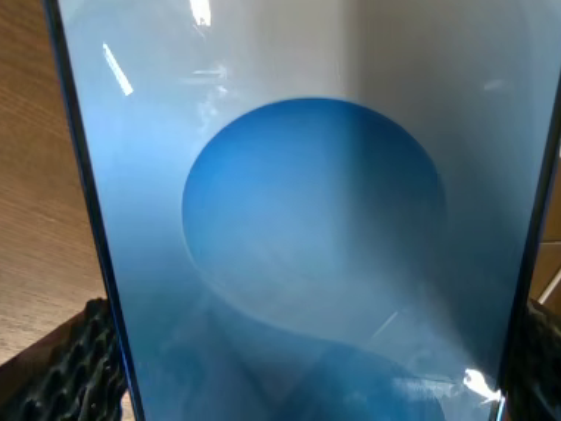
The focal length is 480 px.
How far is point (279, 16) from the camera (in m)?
0.070
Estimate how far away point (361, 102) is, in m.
0.074
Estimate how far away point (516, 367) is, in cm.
9.0
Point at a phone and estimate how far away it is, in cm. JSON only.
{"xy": [317, 40], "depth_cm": 7.1}
